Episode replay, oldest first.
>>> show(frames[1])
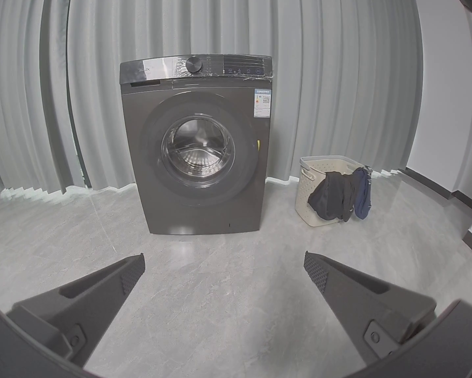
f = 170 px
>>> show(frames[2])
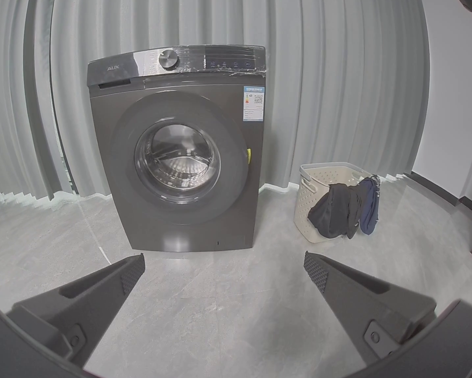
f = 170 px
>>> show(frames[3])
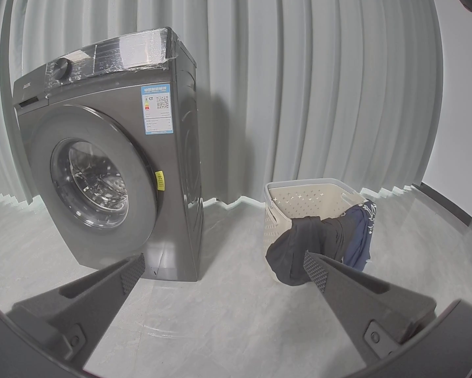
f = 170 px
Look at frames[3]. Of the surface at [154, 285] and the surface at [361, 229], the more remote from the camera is the surface at [154, 285].
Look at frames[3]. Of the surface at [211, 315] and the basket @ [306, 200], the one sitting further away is the basket @ [306, 200].
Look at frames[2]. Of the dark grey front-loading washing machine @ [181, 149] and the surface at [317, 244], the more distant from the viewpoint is the surface at [317, 244].
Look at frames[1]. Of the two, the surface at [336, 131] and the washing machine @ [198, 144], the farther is the surface at [336, 131].
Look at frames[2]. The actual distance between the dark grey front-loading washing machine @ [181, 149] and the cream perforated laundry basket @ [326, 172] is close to 81.0cm.
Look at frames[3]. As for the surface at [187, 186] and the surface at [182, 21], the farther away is the surface at [182, 21].
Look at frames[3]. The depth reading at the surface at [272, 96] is 81.7cm.
